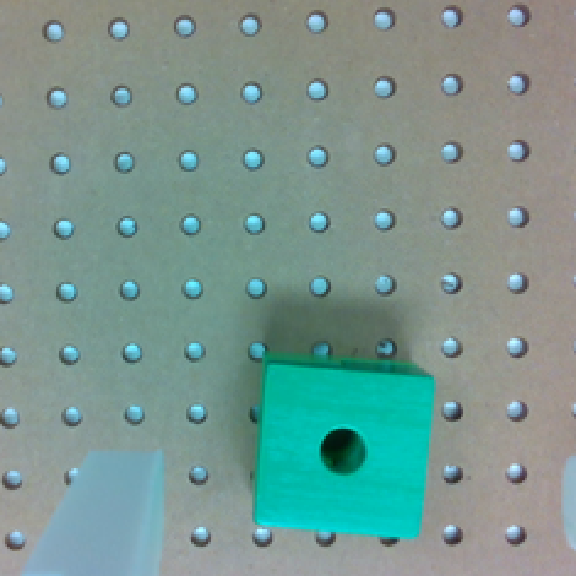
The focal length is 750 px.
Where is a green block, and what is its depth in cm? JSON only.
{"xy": [344, 422], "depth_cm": 26.9}
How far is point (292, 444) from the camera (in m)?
0.271
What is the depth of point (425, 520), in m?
0.304
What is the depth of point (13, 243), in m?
0.298
